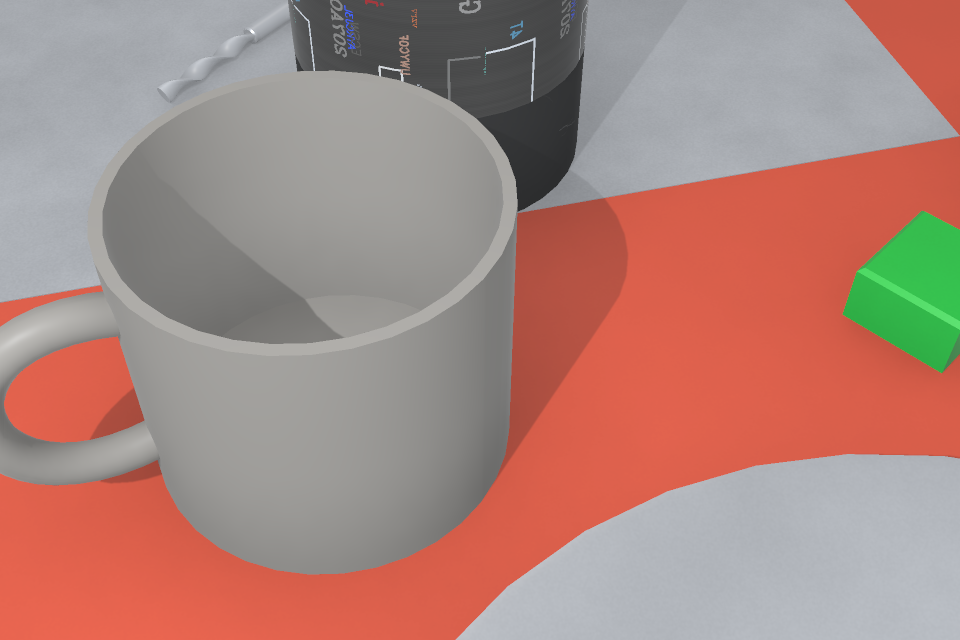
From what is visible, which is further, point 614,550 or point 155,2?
point 155,2

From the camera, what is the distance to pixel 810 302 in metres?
0.342

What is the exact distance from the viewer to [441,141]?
0.283 meters

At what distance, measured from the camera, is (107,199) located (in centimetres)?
25.5

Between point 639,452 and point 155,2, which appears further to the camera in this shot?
point 155,2

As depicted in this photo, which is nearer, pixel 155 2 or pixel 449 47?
pixel 449 47

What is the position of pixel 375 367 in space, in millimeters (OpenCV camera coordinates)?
(-20, 9, 232)

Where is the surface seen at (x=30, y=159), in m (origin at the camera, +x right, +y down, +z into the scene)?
(-0.143, -0.051, 0.383)

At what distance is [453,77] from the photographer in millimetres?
322

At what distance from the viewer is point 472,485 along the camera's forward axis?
28.5 centimetres

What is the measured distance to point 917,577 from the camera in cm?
26.7

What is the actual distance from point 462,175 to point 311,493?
0.272 feet

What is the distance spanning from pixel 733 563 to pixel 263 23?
261mm

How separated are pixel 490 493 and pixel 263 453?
0.070m

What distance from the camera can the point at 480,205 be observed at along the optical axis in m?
0.282

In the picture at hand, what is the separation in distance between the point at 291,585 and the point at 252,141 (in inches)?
4.20

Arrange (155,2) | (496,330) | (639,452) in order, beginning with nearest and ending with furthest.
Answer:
(496,330) → (639,452) → (155,2)

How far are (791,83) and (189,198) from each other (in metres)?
0.222

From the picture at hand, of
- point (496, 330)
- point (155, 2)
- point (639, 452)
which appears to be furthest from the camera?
point (155, 2)

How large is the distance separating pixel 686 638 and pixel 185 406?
0.383ft

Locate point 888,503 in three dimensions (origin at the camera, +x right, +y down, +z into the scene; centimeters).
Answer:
(9.3, 4.2, 27.4)

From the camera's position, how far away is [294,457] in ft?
0.811

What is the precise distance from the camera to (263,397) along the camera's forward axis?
23.3 cm
